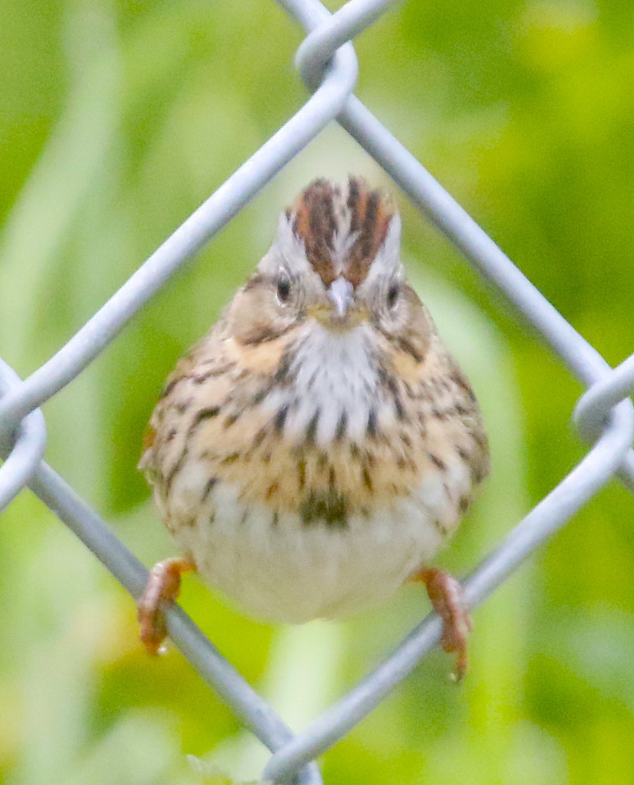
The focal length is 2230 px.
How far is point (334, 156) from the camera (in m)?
0.363
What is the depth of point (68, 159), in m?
0.353
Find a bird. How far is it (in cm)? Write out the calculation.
Pixel: (319, 430)
Endpoints: (287, 623), (358, 179)
Apparent size = sqrt((358 - 287)^2 + (623 - 179)^2) = 450 px
Actual size: about 5.6 cm
Depth = focal length * actual size / apparent size = 2230 * 5.6 / 450 = 27.8 cm
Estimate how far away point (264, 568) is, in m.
0.278
